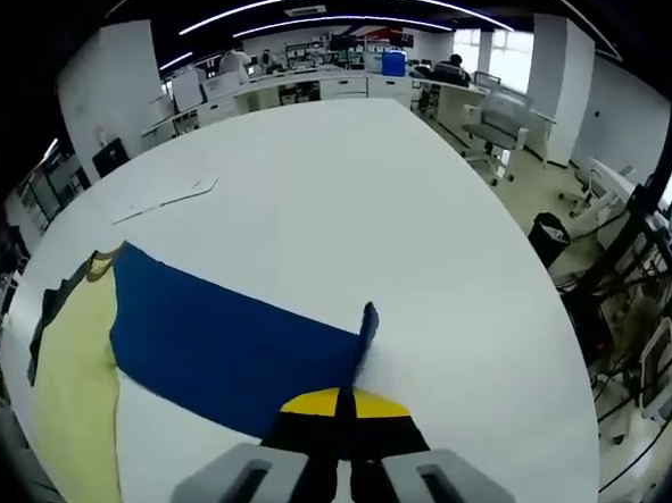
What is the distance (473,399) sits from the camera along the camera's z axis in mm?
134

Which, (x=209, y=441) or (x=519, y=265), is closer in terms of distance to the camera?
(x=209, y=441)

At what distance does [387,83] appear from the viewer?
1741 mm

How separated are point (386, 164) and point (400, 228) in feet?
0.55

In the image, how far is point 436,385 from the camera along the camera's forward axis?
0.15m

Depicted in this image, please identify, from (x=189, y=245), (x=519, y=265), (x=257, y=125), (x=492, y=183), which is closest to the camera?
(x=519, y=265)

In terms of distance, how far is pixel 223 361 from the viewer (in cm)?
16.1

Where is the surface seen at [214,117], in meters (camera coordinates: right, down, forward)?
(-1.109, -1.273, 1.762)

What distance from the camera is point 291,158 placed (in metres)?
0.42

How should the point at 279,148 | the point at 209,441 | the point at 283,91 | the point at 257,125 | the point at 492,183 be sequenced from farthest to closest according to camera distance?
the point at 283,91 > the point at 492,183 > the point at 257,125 > the point at 279,148 > the point at 209,441

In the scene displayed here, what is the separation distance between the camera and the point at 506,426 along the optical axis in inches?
4.39

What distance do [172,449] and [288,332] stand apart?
15.5 cm

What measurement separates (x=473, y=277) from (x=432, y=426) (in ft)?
0.48

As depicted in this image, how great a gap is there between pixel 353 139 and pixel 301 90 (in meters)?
4.46

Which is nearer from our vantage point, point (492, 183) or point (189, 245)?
point (189, 245)

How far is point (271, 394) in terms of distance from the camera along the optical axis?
0.14 m

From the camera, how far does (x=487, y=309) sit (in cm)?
18.6

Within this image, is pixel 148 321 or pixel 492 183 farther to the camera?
pixel 492 183

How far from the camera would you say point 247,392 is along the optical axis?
14.6cm

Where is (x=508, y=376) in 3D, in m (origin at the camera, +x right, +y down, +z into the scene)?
(0.143, 0.098, 0.140)

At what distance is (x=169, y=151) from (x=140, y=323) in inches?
29.21

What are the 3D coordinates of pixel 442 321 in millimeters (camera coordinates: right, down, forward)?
(91, 58, 183)

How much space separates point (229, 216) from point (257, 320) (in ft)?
0.60
